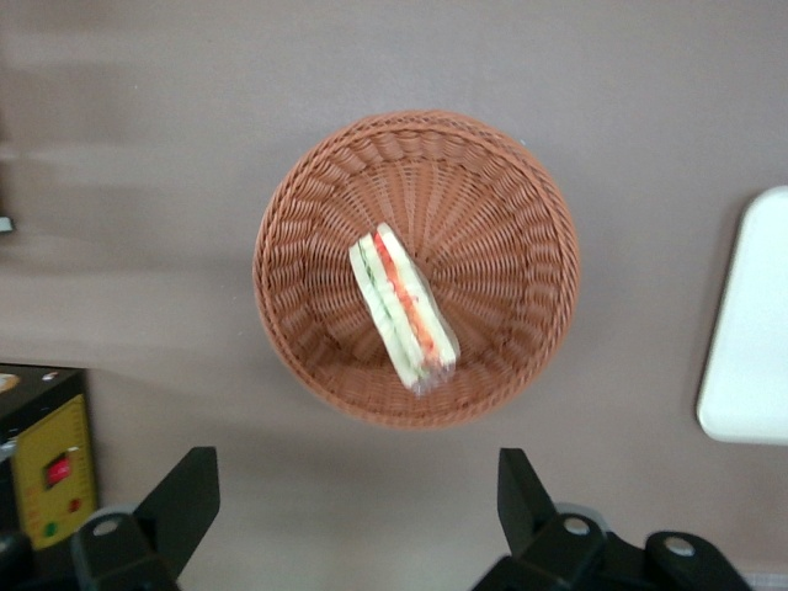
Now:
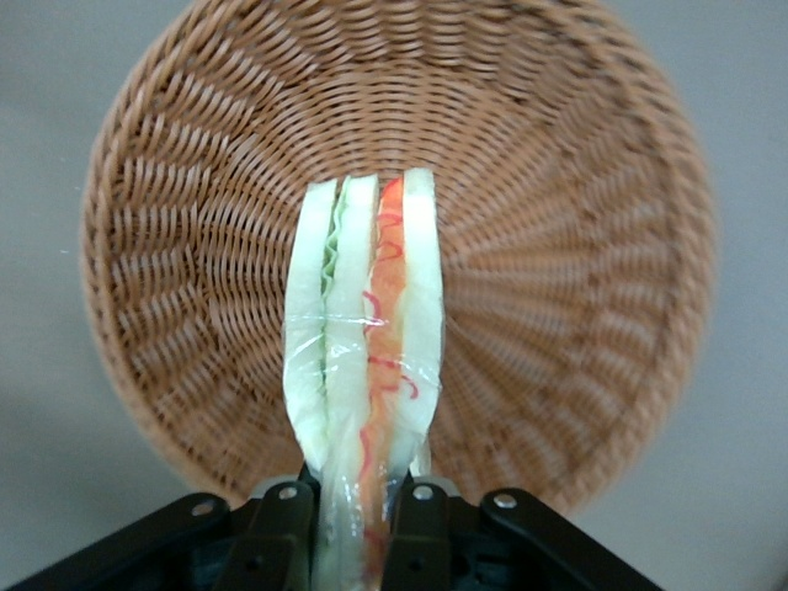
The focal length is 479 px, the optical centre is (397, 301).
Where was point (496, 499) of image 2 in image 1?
on the gripper
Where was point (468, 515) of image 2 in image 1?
on the gripper
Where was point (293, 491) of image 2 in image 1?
on the gripper
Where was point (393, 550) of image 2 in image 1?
on the gripper
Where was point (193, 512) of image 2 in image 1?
on the gripper
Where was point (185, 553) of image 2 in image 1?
on the gripper
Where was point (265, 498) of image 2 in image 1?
on the gripper
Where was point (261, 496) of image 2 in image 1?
on the gripper
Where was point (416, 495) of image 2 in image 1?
on the gripper
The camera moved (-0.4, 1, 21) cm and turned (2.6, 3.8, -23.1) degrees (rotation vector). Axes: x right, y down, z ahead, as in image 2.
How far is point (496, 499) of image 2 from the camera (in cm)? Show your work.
Match in image 1: it moves with the camera, so can't triangulate
Estimated depth ≈ 11.3 cm
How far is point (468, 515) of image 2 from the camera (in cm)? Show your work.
Match in image 1: it moves with the camera, so can't triangulate
Estimated depth ≈ 11.4 cm
